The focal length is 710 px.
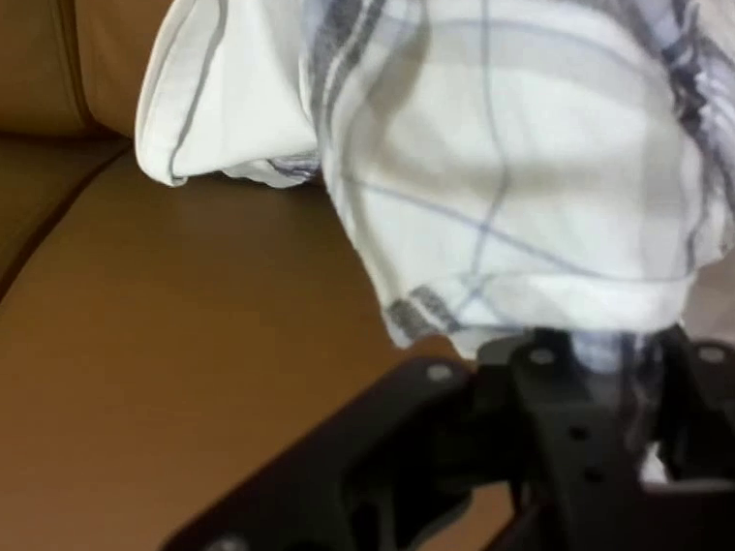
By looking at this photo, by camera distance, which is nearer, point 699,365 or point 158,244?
point 699,365

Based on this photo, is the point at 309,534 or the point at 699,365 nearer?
the point at 309,534

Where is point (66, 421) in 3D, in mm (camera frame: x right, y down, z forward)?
(-199, 98, 511)

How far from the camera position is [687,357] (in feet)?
0.413

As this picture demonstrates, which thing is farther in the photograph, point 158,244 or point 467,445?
point 158,244

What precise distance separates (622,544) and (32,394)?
1.701ft

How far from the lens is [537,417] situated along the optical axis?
0.326 feet

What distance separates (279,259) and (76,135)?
0.810ft

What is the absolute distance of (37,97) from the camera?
68.0 centimetres

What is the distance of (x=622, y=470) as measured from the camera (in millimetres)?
88

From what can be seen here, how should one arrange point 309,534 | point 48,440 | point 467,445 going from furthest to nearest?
point 48,440, point 467,445, point 309,534

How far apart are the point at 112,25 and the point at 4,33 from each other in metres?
0.090

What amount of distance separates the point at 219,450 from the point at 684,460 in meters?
0.415

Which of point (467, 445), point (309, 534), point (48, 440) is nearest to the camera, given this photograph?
point (309, 534)

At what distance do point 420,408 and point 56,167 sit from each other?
0.662m

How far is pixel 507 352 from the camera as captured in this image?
129 mm

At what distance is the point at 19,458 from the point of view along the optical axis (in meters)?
0.494

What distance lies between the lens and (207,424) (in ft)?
1.682

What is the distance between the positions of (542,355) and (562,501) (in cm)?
4.7

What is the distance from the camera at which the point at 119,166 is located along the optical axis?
70.4 cm

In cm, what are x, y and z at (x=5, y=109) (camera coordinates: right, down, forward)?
(-32.3, -15.0, 69.0)

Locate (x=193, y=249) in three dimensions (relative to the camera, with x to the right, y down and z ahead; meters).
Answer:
(-0.146, -0.023, 0.631)

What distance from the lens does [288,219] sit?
2.194 feet
